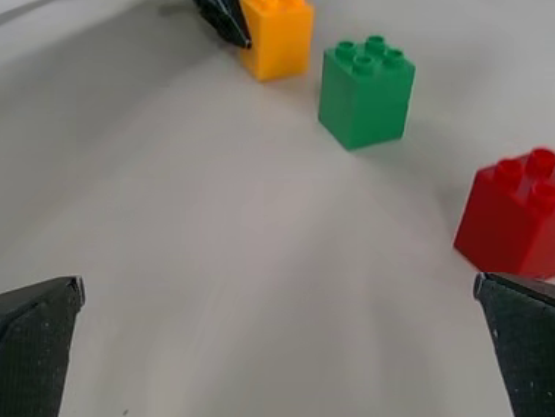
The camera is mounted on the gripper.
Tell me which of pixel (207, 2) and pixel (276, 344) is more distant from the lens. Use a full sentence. Depth comparison of pixel (207, 2) and pixel (276, 344): the farther is pixel (207, 2).
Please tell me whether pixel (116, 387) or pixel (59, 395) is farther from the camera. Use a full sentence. In this photo, of pixel (116, 387) and pixel (59, 395), the more distant one is pixel (116, 387).
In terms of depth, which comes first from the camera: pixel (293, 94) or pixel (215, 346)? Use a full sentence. Looking at pixel (293, 94) and pixel (215, 346), the camera sits closer to pixel (215, 346).
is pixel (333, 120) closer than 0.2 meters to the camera No.
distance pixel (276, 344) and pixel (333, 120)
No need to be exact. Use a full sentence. Measured point to point, pixel (276, 344) and pixel (333, 120) are 0.13 meters apart.
